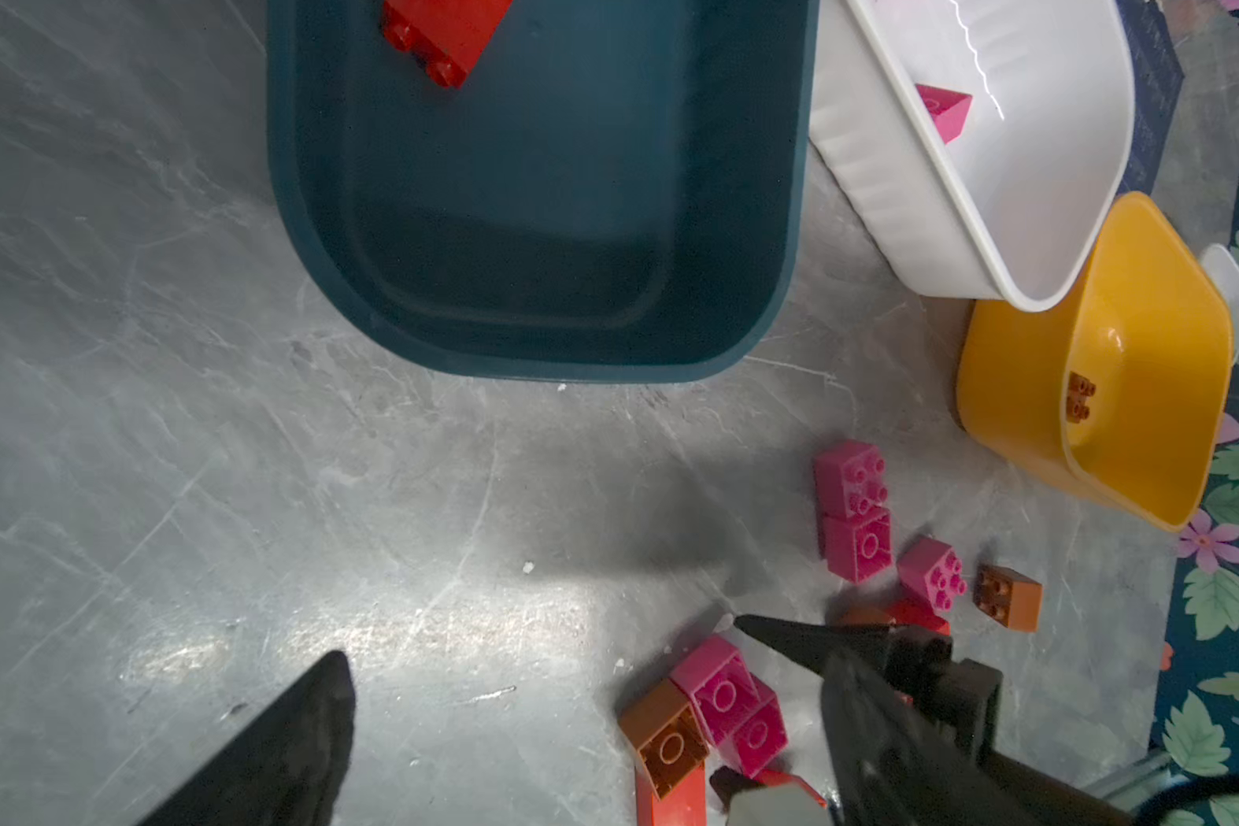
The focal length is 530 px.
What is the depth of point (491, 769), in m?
0.224
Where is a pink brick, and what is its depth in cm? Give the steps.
Location: (852, 465)
Edge pixels: (814, 482), (883, 478)
Size in the image = √((883 - 814)² + (482 - 478)²) = 69 px
True size ≈ 3.8 cm
Distance from the camera = focal length · true size / size in the image = 530 · 3.8 / 69 = 29.2 cm
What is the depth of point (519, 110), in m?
0.205
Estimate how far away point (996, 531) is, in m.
0.391
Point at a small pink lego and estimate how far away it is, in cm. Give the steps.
Location: (930, 567)
Edge pixels: (914, 596), (953, 552)
Size in the image = √((953 - 914)² + (596 - 552)²) = 59 px
True size ≈ 3.6 cm
Distance from the camera = focal length · true size / size in the image = 530 · 3.6 / 59 = 32.3 cm
